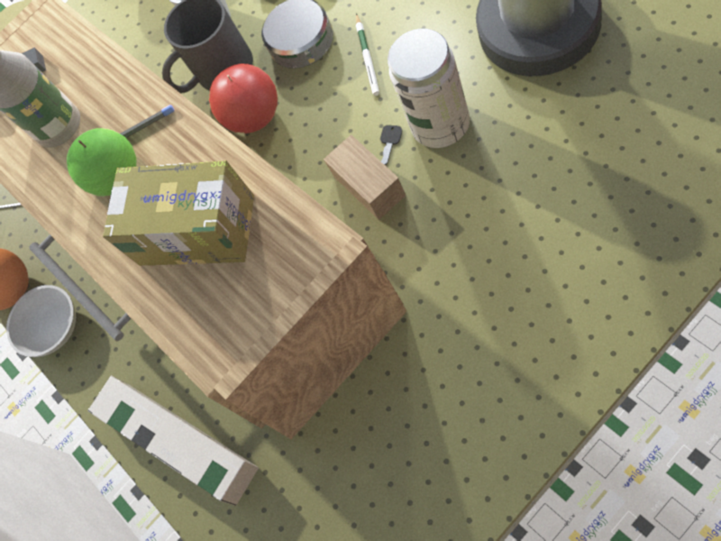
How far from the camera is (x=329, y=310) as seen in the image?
0.753 meters

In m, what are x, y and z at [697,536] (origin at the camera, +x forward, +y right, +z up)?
(1.495, 0.597, -0.471)

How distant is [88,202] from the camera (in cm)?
83.2

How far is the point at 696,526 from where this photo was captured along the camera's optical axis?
4.927ft

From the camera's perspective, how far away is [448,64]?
2.746ft

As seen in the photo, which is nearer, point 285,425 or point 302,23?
point 285,425

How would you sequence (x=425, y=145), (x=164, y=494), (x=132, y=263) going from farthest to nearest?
(x=425, y=145)
(x=164, y=494)
(x=132, y=263)

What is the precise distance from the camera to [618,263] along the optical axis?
842 mm

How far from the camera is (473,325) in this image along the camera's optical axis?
0.857 metres

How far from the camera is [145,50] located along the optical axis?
112.3 centimetres

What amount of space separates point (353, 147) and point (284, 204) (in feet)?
0.604

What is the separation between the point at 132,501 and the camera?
180.0 cm

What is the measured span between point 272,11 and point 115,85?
0.252 metres

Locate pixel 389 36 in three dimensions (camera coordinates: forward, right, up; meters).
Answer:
(1.026, 0.036, 0.285)

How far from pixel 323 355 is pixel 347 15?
475mm

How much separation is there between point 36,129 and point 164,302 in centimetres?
23.6

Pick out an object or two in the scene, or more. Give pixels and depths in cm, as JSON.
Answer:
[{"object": "can", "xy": [297, 33], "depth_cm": 101.9}, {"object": "block", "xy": [365, 177], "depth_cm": 91.0}]

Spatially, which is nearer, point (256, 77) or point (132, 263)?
point (132, 263)
